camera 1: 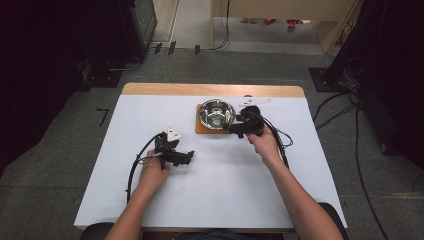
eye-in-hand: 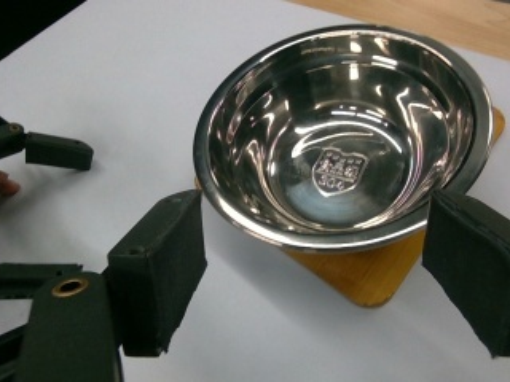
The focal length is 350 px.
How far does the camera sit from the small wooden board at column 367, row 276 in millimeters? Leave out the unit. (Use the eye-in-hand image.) 168
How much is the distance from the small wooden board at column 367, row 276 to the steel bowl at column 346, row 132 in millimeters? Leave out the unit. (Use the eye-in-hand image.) 88
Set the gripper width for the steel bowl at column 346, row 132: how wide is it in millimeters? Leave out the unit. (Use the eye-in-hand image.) 135
